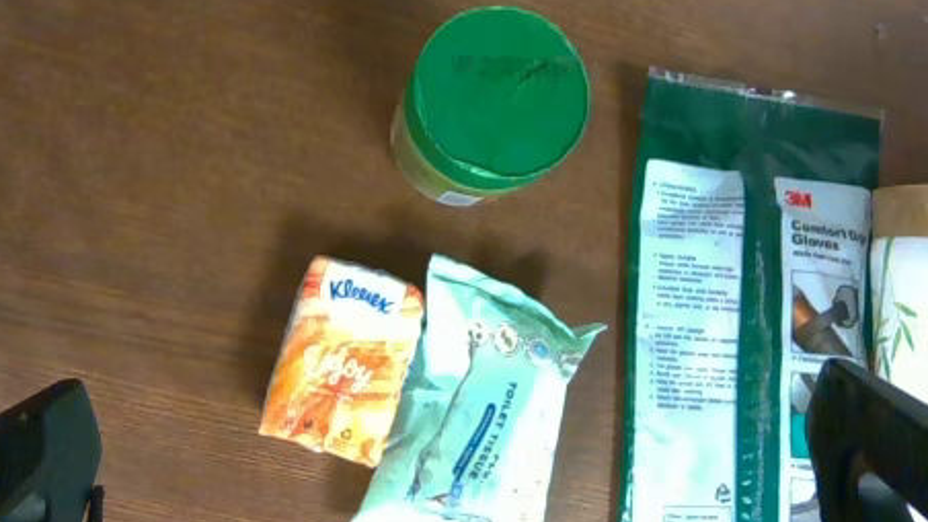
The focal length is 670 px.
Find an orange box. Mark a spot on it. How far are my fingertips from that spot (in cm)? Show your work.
Where the fingertips would meet: pixel (429, 416), depth ≈ 9.5 cm
Orange box: pixel (356, 323), depth ≈ 27.6 cm
Forward = object depth - fingertip depth = 27.6 - 9.5 = 18.1 cm
Right of the fingertips ≈ -3.2 cm
Down from the fingertips ≈ 2.6 cm
Straight-line distance = sqrt(forward^2 + right^2 + down^2) = sqrt(18.1^2 + (-3.2)^2 + 2.6^2) = 18.6 cm
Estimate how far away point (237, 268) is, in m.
0.30
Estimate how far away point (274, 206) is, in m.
0.31
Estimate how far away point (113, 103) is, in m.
0.30
